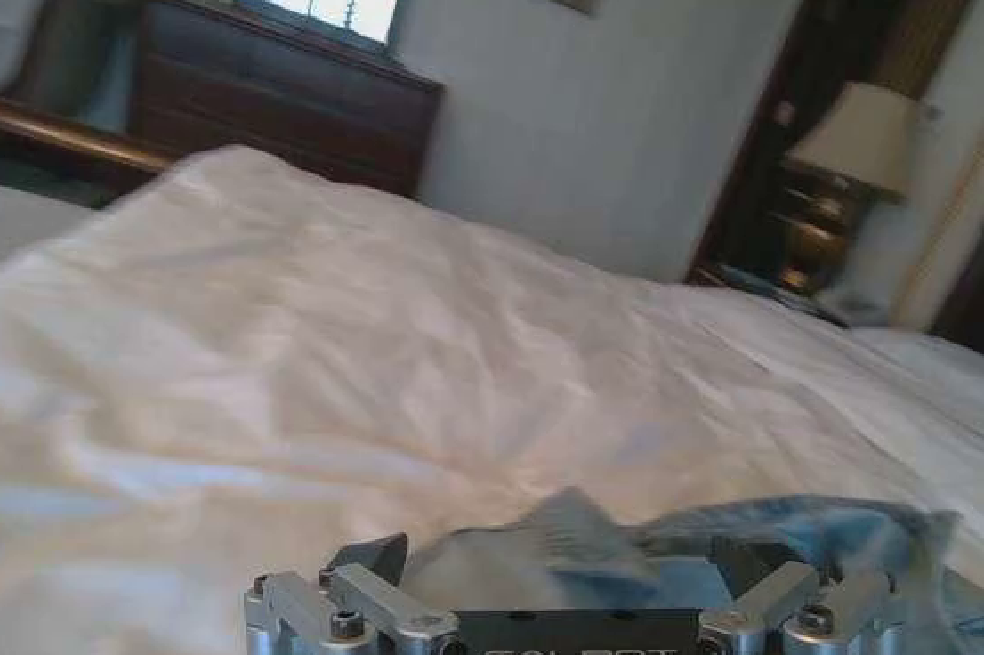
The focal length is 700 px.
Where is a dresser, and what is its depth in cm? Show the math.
Location: (226, 75)
Edges: (136, 62), (427, 137)
Size in pixels = √((427 − 136)² + (137 − 62)²) = 301 px
True size ≈ 110.7 cm
Distance = focal length × true size / size in pixels = 700 × 110.7 / 301 = 257.4 cm
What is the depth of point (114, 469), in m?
0.419
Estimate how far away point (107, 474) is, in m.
0.413
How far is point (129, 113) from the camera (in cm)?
265.6
